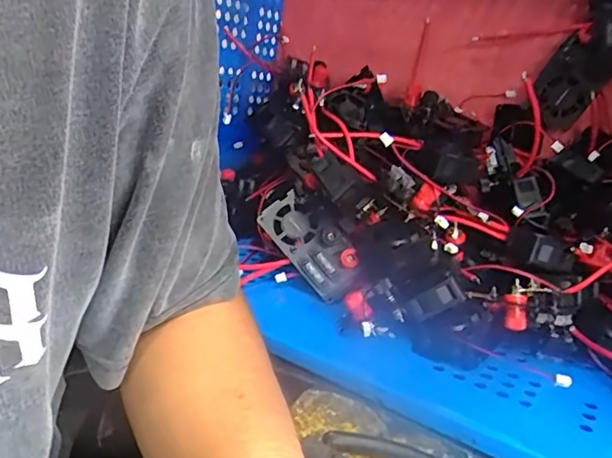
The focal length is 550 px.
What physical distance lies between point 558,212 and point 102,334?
389mm

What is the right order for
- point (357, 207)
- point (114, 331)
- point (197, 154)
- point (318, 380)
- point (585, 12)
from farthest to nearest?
1. point (585, 12)
2. point (357, 207)
3. point (318, 380)
4. point (114, 331)
5. point (197, 154)

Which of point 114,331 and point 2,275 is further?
point 114,331

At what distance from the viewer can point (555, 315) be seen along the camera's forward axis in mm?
383

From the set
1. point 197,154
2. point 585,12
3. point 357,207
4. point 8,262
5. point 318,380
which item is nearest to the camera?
point 8,262

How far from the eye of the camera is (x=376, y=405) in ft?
1.168

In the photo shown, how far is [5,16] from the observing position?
18.2cm

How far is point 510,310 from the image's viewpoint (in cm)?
39.1

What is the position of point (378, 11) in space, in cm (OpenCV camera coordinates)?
(8.1, -24.3, 60.9)

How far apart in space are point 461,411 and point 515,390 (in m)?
0.049

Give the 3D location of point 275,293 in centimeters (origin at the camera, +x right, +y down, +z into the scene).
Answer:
(-2.6, 5.4, 45.2)

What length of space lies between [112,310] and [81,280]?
0.125 ft

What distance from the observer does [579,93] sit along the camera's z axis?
1.679 feet

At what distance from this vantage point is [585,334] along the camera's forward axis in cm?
40.5

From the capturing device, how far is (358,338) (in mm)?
401

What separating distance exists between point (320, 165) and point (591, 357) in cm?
24.8

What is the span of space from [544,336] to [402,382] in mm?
124

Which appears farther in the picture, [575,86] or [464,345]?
[575,86]

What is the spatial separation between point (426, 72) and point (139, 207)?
16.80 inches

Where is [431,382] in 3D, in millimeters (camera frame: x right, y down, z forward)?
(85, 105, 371)

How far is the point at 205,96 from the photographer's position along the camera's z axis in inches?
10.16

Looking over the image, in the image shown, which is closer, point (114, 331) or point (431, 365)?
point (114, 331)

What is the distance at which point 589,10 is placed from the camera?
19.03 inches
